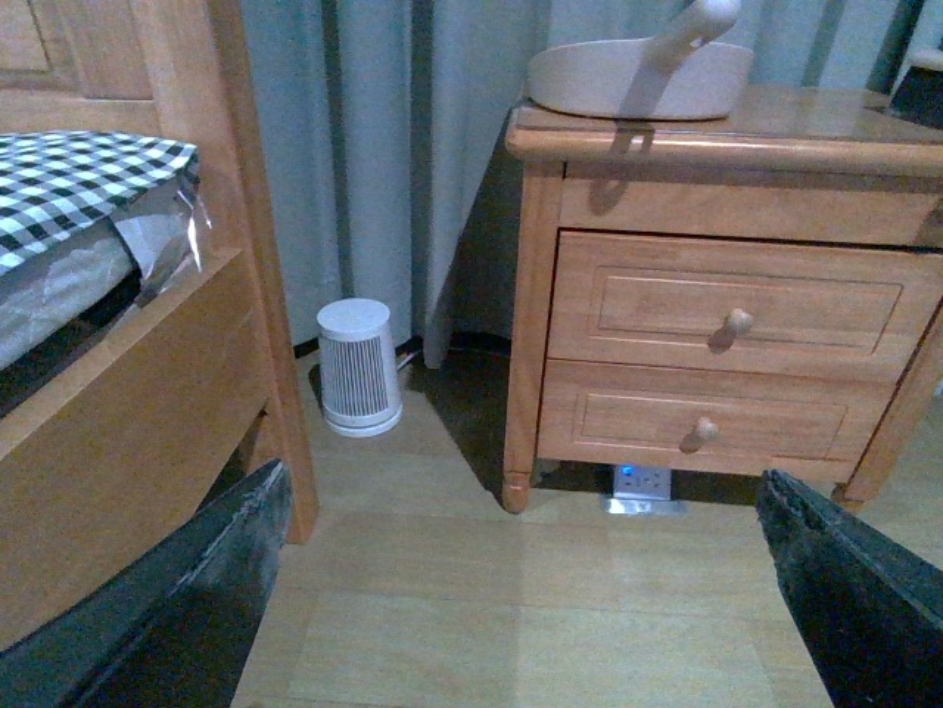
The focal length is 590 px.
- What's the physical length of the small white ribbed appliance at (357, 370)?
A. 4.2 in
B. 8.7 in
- B. 8.7 in
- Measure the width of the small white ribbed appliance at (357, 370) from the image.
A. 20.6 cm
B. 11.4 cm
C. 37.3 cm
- B. 11.4 cm
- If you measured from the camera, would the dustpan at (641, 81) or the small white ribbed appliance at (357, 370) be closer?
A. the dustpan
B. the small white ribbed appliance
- A. the dustpan
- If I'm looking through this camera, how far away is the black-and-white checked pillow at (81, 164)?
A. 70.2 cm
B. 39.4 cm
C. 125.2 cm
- B. 39.4 cm
